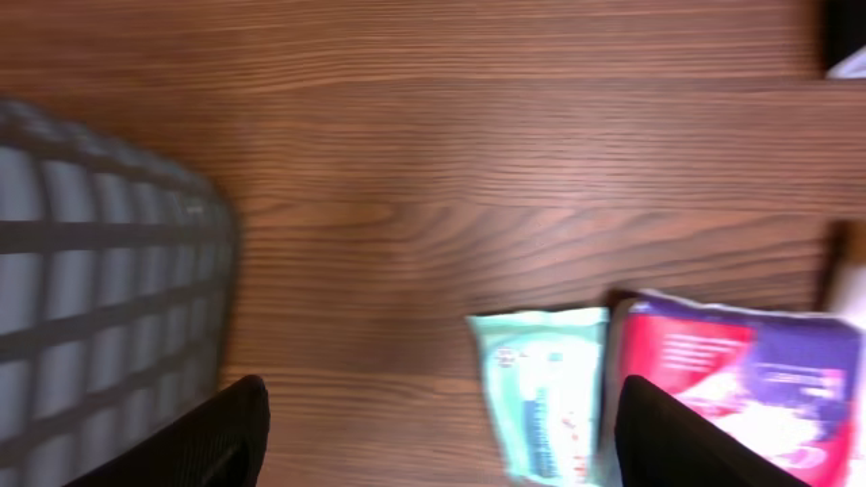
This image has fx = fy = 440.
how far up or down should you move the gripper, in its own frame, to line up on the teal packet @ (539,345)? down 4.4 inches
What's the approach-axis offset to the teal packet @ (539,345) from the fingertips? about 6.2 inches
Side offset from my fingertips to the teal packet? right 2.7 inches
